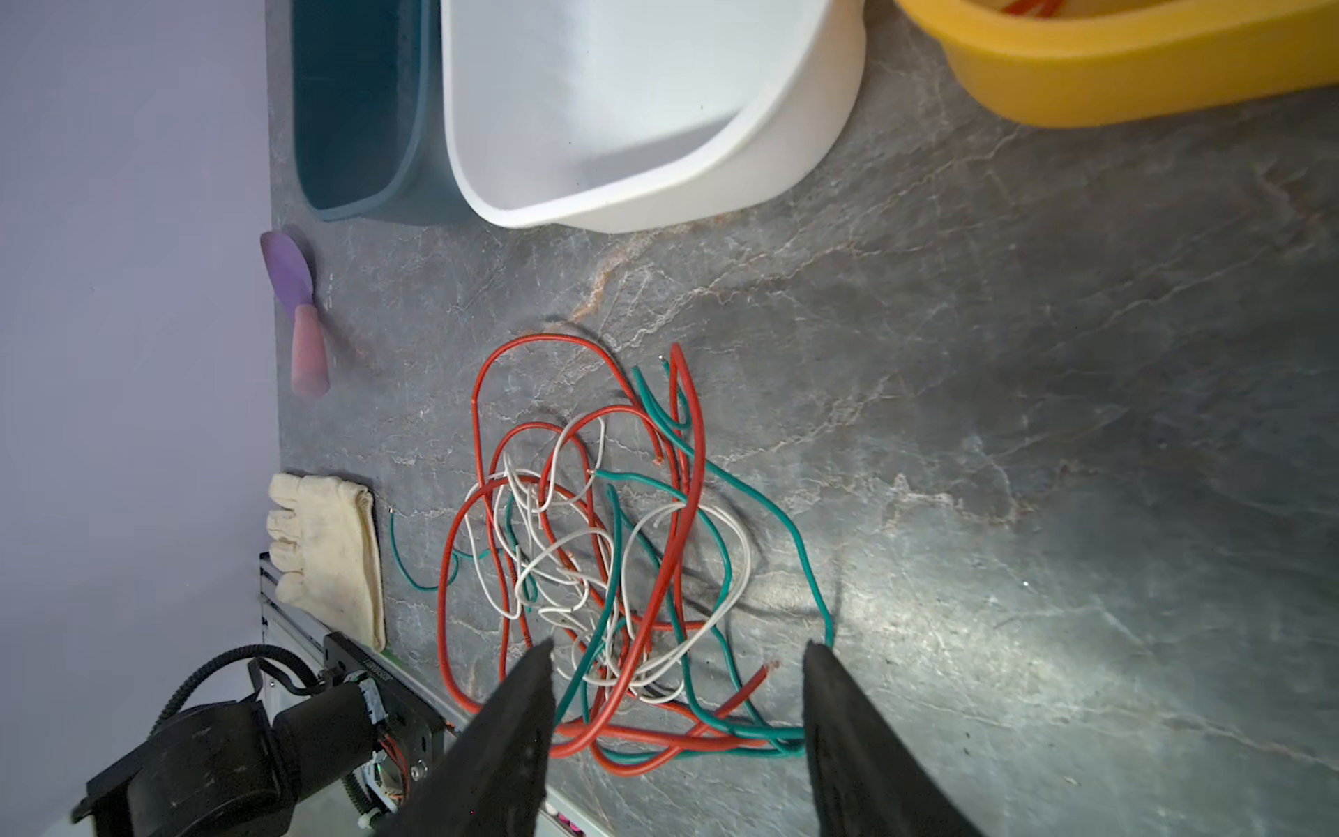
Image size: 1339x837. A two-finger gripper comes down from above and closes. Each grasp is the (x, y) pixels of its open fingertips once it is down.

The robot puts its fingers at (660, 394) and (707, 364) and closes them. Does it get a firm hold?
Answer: No

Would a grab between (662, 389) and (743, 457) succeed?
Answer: No

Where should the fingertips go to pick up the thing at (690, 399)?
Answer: [[663, 450], [742, 389]]

